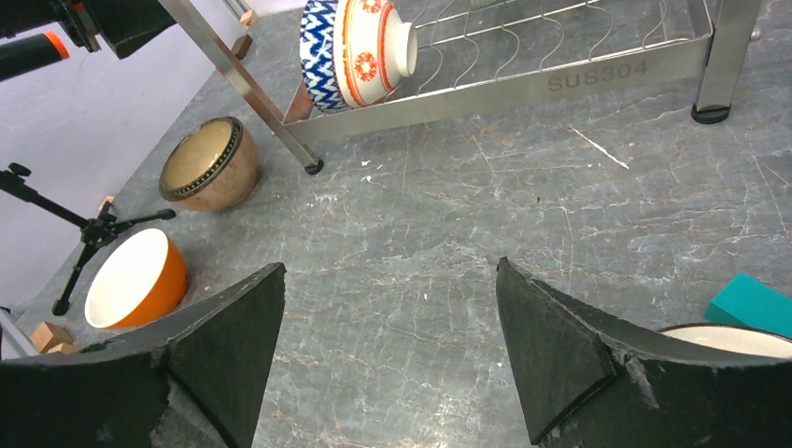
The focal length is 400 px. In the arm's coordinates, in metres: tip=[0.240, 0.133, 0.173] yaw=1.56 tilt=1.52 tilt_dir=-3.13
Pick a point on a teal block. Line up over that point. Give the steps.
Teal block: at (749, 303)
Going straight down, the gripper lands at: (495, 380)
Offset right in the image ≈ 0.145 m
Offset up in the image ≈ 0.017 m
Image right, in the arm's axes = (cos(yaw), sin(yaw)) = (cos(1.56), sin(1.56)) = (0.011, 1.000)
Image up, in the arm's axes = (-sin(yaw), cos(yaw)) = (-1.000, 0.011)
Move = offset right × image right + offset up × image up = 0.145 × (0.011, 1.000) + 0.017 × (-1.000, 0.011) = (-0.015, 0.145) m
New position = tip + move = (0.240, 0.133) + (-0.015, 0.145) = (0.225, 0.278) m
Distance to move = √((-0.015)² + 0.145²) = 0.146 m
Lined up before the move (within 0.02 m)? 0.146 ≥ 0.02, so no
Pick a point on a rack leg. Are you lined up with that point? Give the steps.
Rack leg: at (727, 44)
Going straight down, the gripper lands at: (495, 380)
Offset right in the image ≈ 0.189 m
Offset up in the image ≈ 0.164 m
Image right, in the arm's axes = (cos(yaw), sin(yaw)) = (cos(1.56), sin(1.56)) = (0.011, 1.000)
Image up, in the arm's axes = (-sin(yaw), cos(yaw)) = (-1.000, 0.011)
Move = offset right × image right + offset up × image up = 0.189 × (0.011, 1.000) + 0.164 × (-1.000, 0.011) = (-0.162, 0.191) m
New position = tip + move = (0.240, 0.133) + (-0.162, 0.191) = (0.078, 0.324) m
Distance to move = √((-0.162)² + 0.191²) = 0.250 m
Lined up (within 0.02 m)? 0.250 ≥ 0.02, so no
